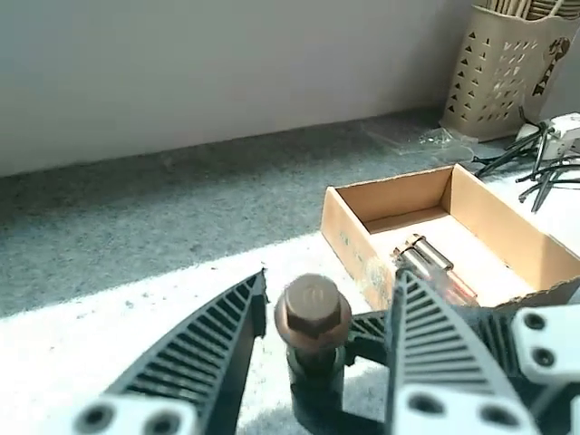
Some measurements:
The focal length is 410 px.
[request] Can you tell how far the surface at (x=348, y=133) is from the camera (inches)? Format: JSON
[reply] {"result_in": 22.1}
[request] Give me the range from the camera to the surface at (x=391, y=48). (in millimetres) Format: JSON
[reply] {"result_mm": 544}
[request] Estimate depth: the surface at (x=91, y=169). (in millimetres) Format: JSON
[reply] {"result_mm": 448}
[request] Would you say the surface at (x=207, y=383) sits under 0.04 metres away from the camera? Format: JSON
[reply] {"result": false}
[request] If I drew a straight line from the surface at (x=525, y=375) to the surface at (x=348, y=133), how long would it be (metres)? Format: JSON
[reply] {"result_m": 0.483}
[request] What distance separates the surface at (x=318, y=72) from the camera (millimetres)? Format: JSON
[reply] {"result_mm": 517}
